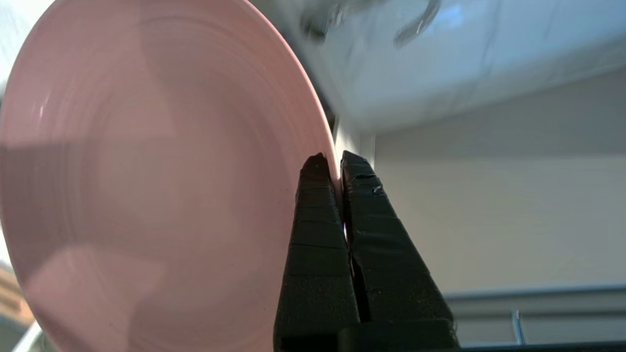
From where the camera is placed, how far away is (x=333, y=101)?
3.009 ft

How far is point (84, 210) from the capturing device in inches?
7.83

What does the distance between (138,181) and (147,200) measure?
1.3cm

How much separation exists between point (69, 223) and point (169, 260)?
0.066m

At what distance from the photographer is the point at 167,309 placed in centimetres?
19.3

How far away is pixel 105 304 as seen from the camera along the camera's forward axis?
7.62 inches

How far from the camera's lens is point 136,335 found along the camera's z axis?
0.620ft

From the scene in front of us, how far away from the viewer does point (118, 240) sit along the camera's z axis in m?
0.201

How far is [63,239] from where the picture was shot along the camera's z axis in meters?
0.197

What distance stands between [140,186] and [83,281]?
6.8 cm

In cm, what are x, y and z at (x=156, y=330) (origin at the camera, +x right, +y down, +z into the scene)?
(-9.1, 9.0, 18.9)

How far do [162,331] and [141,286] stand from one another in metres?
0.031

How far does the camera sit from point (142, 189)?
0.635 ft

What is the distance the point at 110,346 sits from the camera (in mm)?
185

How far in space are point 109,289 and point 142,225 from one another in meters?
0.044

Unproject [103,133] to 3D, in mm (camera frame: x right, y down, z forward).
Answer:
(-125, -25, 196)

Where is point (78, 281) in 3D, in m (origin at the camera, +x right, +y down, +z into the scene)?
(-0.140, 0.063, 0.195)
